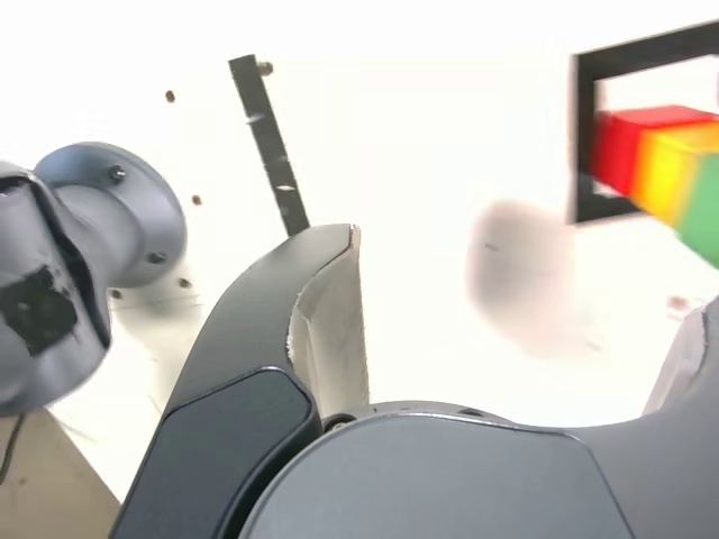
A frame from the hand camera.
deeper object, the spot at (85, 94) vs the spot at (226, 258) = spot at (226, 258)
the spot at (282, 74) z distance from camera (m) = 0.256
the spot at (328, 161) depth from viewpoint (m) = 0.280
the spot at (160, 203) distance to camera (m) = 0.289
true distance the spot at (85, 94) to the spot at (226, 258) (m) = 0.134
